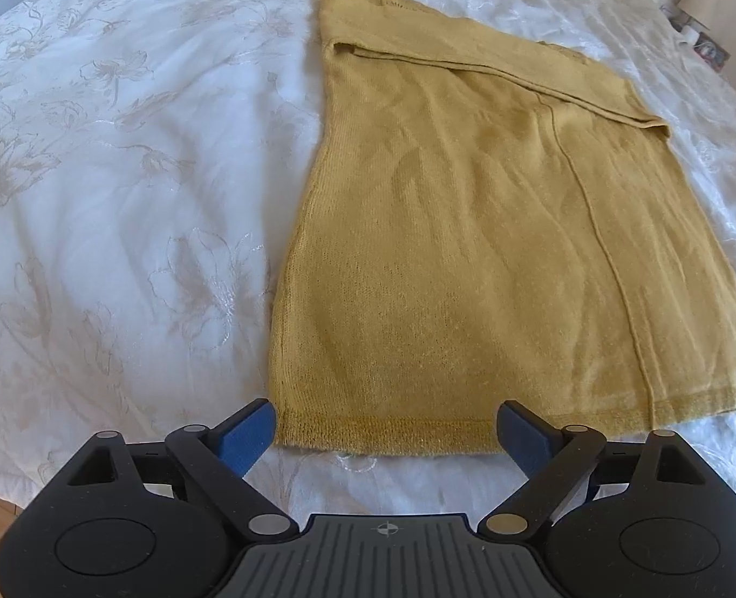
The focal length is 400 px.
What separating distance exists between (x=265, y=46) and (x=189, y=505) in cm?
36.1

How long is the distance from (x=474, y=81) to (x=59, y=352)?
381 millimetres

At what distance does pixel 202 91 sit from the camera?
25.4cm

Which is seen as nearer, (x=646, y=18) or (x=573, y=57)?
(x=573, y=57)

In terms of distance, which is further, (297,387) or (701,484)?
(297,387)

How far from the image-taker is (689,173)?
1.120 feet

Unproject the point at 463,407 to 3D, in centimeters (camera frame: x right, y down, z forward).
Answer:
(4.5, 5.1, 17.9)

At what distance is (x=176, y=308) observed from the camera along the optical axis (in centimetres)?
17.5

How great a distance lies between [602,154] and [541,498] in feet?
1.142

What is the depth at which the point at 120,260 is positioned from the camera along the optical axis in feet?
0.576

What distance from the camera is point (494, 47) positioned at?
1.205 ft

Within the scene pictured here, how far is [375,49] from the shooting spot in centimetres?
32.2

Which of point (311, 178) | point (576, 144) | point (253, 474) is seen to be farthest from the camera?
point (576, 144)

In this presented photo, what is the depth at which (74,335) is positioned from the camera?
0.528 feet

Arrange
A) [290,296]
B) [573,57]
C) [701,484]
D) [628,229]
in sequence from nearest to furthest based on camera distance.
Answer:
[701,484] → [290,296] → [628,229] → [573,57]

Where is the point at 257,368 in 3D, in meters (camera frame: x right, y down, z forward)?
(-0.050, 0.031, 0.174)

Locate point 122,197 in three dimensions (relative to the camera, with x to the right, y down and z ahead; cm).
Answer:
(-13.8, -5.8, 18.9)

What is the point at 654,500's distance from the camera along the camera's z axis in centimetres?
5.5

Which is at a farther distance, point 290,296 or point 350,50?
point 350,50

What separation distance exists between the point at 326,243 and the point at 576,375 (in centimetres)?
15.3

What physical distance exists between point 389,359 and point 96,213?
17.7 centimetres

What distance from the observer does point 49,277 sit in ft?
0.534

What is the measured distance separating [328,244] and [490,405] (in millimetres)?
114
